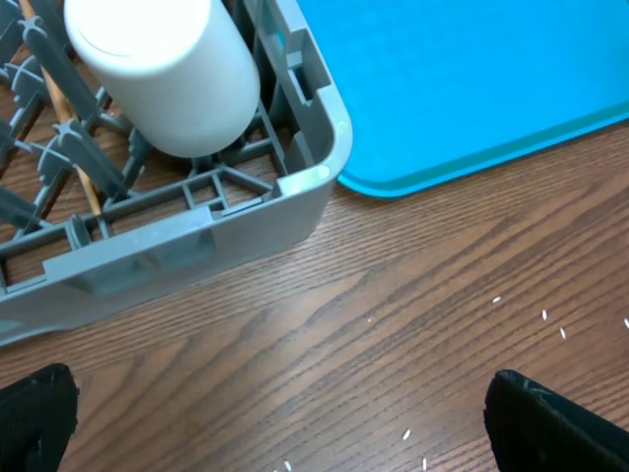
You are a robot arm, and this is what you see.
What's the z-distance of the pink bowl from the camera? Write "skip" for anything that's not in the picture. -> skip
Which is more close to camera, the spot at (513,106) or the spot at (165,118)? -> The spot at (165,118) is closer.
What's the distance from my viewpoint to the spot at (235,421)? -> Approximately 9.8 inches.
